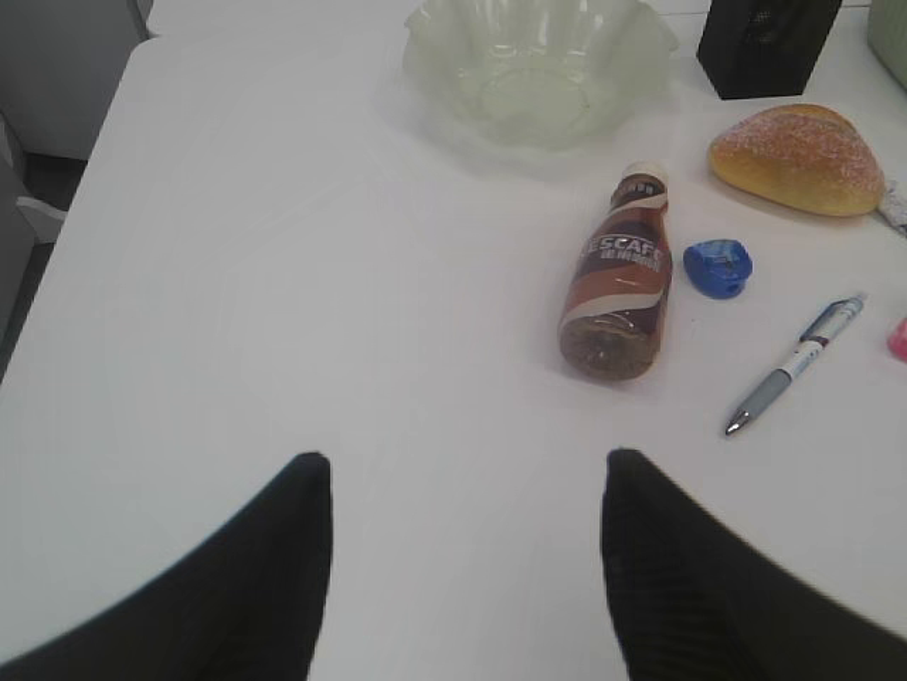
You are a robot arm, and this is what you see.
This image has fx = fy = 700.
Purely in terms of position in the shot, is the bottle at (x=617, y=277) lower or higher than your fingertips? higher
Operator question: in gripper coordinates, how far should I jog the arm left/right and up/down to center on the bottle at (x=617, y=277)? right 8.7 cm and down 4.7 cm
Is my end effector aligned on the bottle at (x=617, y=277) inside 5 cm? no
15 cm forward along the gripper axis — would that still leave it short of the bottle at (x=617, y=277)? yes
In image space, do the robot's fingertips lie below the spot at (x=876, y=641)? no
